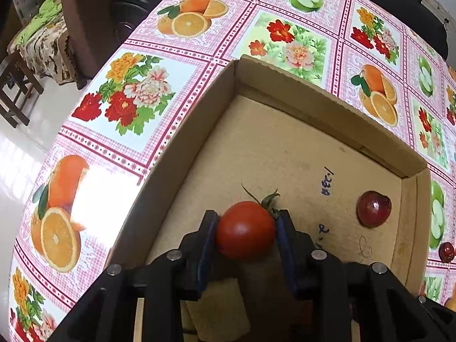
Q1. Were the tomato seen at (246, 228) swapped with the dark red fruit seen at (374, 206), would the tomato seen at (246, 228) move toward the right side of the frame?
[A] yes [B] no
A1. A

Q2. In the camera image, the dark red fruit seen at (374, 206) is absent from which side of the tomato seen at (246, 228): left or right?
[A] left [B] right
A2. A

